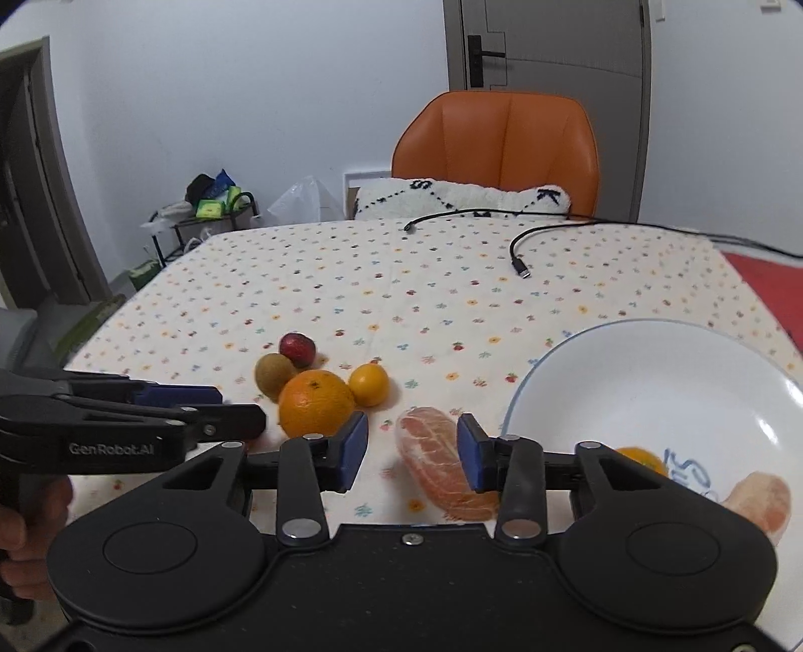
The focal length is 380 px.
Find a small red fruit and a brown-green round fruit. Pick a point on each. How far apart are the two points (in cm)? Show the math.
Small red fruit: pixel (296, 347), depth ≈ 23.4 cm
Brown-green round fruit: pixel (274, 370), depth ≈ 21.6 cm
Offset in the image plane ≈ 1.6 cm
Depth offset = 23.4 - 21.6 = 1.8 cm
Total distance = √(offset in the image plane² + depth offset²) = √(1.6² + 1.8²) = 2.4 cm
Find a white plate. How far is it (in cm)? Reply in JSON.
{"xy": [684, 392], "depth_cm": 17.9}
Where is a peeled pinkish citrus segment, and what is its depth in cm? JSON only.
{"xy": [425, 431], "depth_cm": 17.6}
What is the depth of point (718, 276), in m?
0.308
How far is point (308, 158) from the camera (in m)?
1.582
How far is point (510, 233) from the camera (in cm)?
40.5
